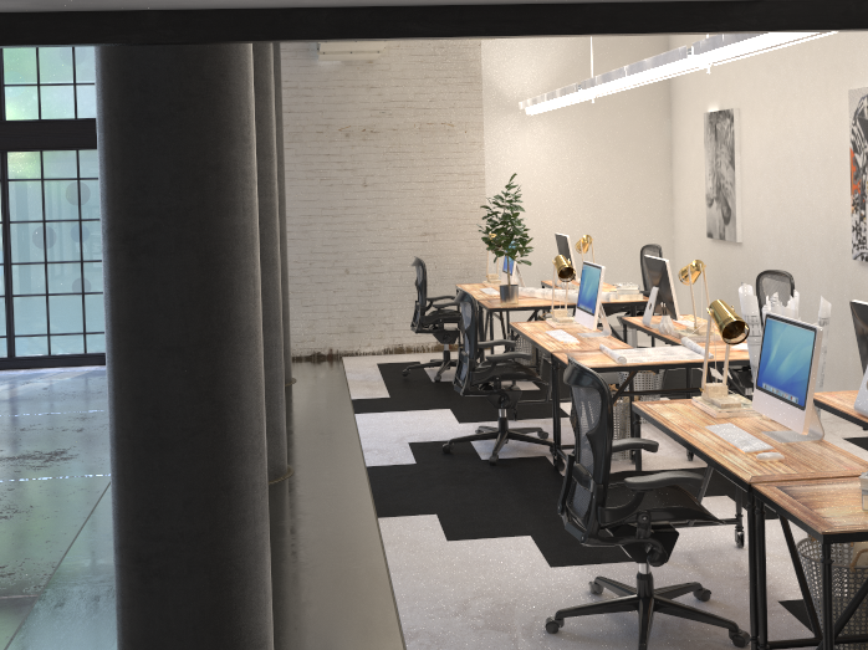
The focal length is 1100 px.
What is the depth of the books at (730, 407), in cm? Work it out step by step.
Edges: (694, 405), (751, 401)
True span ≈ 26.0 cm
Span in pixels = sqrt((751 - 694)^2 + (405 - 401)^2) = 57 px
Distance = focal length * true span / span in pixels = 1100 * 26.0 / 57 = 501.8 cm
